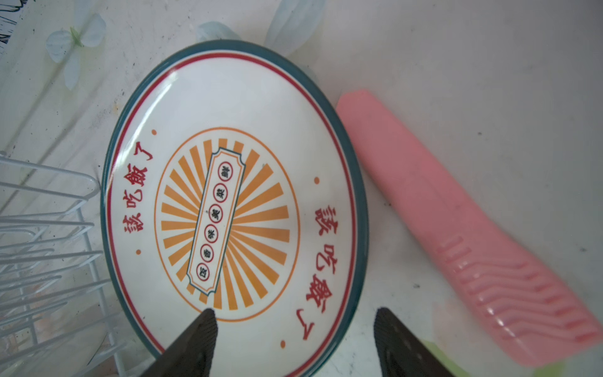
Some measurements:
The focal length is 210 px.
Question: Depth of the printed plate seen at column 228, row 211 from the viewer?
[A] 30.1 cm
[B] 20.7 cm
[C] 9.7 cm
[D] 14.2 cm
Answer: [D] 14.2 cm

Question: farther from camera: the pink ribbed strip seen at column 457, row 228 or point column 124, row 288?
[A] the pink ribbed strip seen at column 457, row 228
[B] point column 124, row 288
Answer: [B] point column 124, row 288

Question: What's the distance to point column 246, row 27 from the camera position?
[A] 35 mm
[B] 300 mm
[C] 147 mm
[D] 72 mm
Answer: [C] 147 mm

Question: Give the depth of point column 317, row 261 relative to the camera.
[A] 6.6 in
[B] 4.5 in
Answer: [B] 4.5 in

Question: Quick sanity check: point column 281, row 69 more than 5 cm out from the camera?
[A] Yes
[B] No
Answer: [A] Yes

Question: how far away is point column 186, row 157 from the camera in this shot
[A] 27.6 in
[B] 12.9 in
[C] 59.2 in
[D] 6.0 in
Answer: [D] 6.0 in

